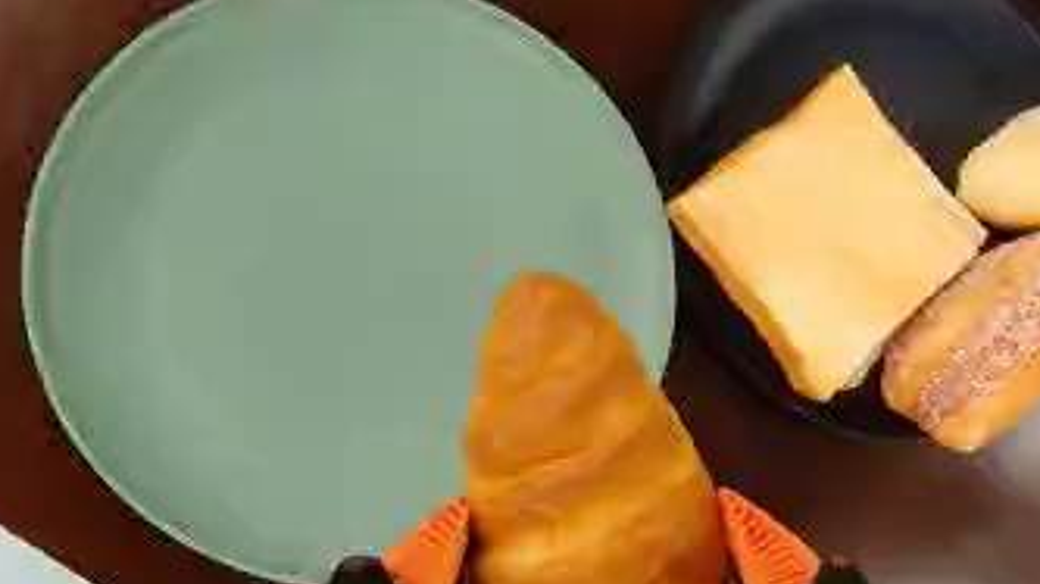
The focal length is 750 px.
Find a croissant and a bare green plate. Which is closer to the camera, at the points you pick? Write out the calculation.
Croissant: pixel (585, 479), depth ≈ 16.5 cm
Bare green plate: pixel (288, 204), depth ≈ 30.9 cm
Depths: 16.5 < 30.9
Answer: croissant
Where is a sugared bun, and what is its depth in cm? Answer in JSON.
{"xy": [1038, 301], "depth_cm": 32.7}
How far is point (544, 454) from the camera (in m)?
0.166
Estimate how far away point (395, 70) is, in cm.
31.7
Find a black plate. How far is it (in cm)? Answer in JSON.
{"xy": [938, 42], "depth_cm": 38.8}
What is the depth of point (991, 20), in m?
0.391
